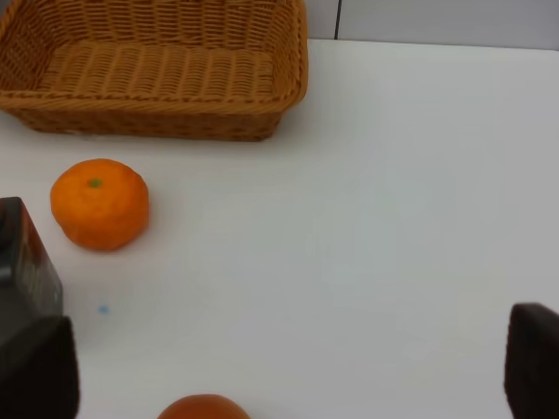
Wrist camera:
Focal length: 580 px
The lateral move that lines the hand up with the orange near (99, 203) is 13.1 cm left.
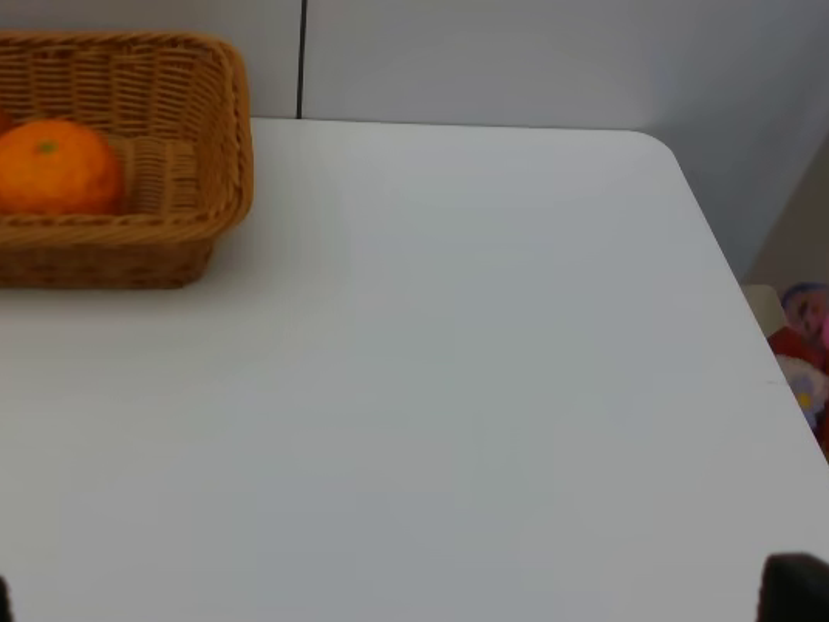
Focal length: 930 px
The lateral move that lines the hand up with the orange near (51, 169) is 16.4 cm left.
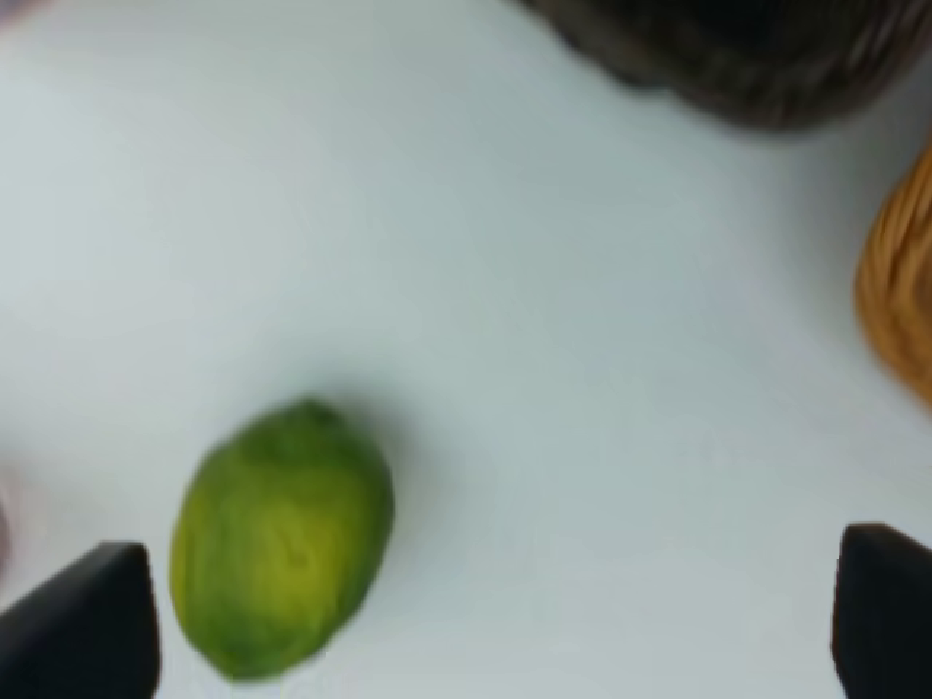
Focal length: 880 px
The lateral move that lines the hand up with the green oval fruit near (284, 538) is 5.1 cm left.
